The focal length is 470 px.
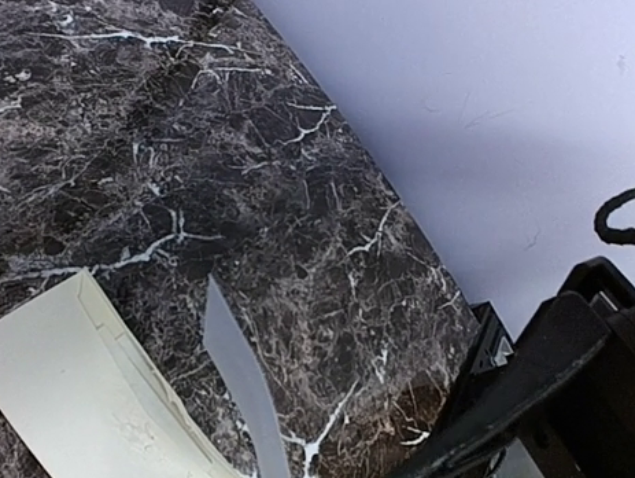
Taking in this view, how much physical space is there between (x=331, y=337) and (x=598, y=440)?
34.7 centimetres

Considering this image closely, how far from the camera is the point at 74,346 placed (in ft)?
0.921

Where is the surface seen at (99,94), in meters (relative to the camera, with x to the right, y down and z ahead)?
(-0.204, -0.141, 0.400)

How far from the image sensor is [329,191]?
0.584 metres

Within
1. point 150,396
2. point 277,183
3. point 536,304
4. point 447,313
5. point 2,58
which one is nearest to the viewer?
point 150,396

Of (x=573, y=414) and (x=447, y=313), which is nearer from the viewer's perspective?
(x=573, y=414)

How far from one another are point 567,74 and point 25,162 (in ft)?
2.204

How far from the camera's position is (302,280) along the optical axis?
18.62 inches

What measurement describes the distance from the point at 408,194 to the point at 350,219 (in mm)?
228

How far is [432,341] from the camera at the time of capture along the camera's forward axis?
0.593 meters

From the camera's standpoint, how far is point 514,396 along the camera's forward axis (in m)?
0.113

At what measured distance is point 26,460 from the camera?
22.5cm

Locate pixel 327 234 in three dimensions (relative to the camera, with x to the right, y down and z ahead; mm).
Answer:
(11, -5, 541)

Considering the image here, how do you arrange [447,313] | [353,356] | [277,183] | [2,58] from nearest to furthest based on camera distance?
[2,58] < [353,356] < [277,183] < [447,313]

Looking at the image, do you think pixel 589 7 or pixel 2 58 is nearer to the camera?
pixel 2 58

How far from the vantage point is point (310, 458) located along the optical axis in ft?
1.233

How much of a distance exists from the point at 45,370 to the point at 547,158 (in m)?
0.680

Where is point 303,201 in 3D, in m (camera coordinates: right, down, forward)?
(-0.016, -0.043, 0.538)

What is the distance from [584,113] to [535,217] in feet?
0.590

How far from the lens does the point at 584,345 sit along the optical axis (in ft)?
0.392

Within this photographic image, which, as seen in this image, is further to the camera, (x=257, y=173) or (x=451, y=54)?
(x=451, y=54)

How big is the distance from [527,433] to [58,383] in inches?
10.60

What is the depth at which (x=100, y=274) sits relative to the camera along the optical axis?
325 mm
